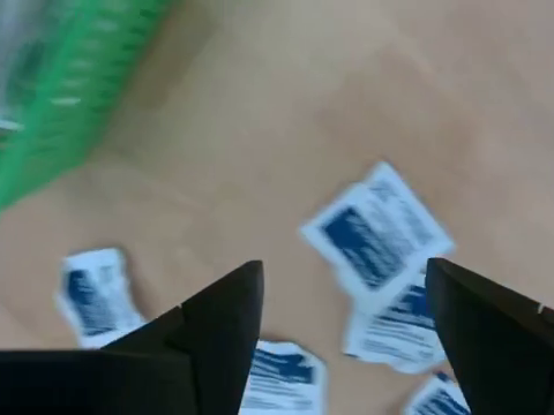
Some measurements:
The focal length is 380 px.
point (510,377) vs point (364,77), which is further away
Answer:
Point (364,77)
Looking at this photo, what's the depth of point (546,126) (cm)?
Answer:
13.6cm
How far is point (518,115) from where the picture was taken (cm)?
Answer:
13.7cm
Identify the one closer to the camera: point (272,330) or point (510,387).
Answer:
Point (510,387)
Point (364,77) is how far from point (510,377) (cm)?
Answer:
11.5cm
